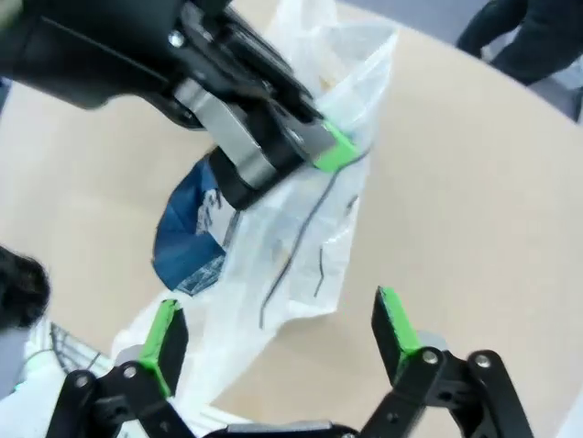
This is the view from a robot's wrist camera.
Q1. Find the distance between point (270, 141) and the camera. Roughly is fine.
A1. ~12 centimetres

Q2. what depth is point (461, 258) at
Roughly is fine.
A2. ~41 centimetres

Q3. dist point (391, 229) to point (533, 228)? Roughly is fine.
A3. ~24 centimetres

Q4. How far away does point (567, 276) sit from the point where this was shot? Roughly is fine.
A4. ~41 centimetres

Q5. Find the distance between point (38, 128) and the camera. Roughly is fine.
A5. ~45 centimetres

Q6. What distance separates point (391, 229) from the camera? Roughly is fine.
A6. ~42 centimetres

Q7. What's the depth to point (533, 228)? Roughly is fine.
A7. ~41 centimetres

Q8. How far does the camera sit from point (551, 398)? Roughly is fine.
A8. ~40 centimetres

